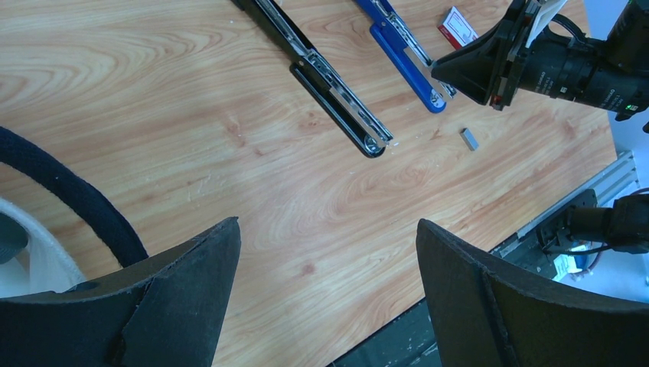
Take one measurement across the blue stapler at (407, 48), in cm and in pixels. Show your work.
Actual size ≈ 3.9 cm
Edges: (392, 61), (417, 41)
Apparent size = √((417 - 392)² + (61 - 41)²) = 32 px
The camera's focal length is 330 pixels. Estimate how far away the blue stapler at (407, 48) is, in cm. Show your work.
Depth = focal length × actual size / apparent size = 330 × 3.9 / 32 = 40.2 cm
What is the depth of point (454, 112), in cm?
49.4
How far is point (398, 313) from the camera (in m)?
0.433
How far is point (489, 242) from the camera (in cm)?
52.0
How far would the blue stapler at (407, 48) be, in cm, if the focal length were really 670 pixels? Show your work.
Depth = focal length × actual size / apparent size = 670 × 3.9 / 32 = 81.7 cm
